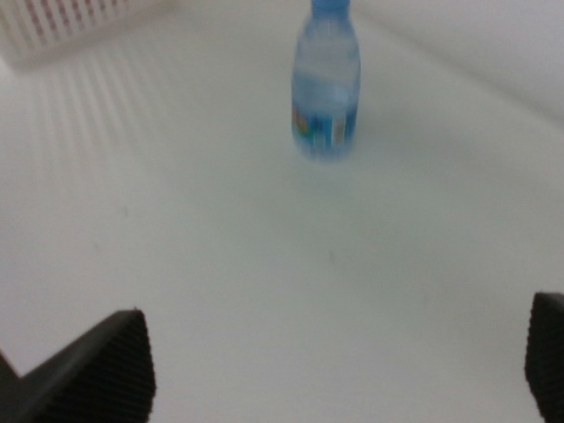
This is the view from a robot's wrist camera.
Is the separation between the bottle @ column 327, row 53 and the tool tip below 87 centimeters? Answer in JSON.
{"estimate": true}
